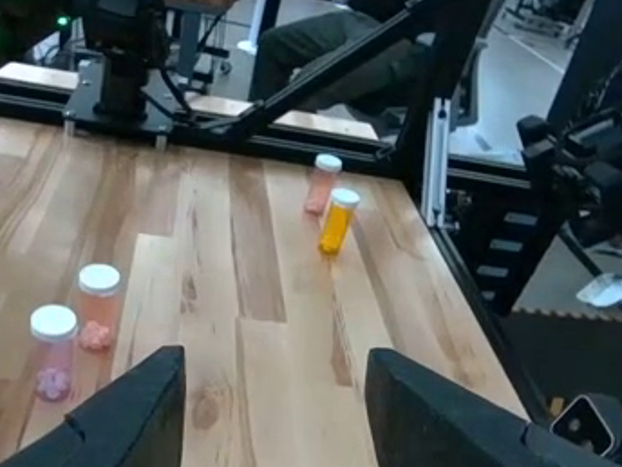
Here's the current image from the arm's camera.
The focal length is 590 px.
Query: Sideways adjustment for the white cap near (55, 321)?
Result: Left by 4.6 inches
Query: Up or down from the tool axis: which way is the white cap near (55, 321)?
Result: Down
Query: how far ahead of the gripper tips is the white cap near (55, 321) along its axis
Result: 8.6 inches
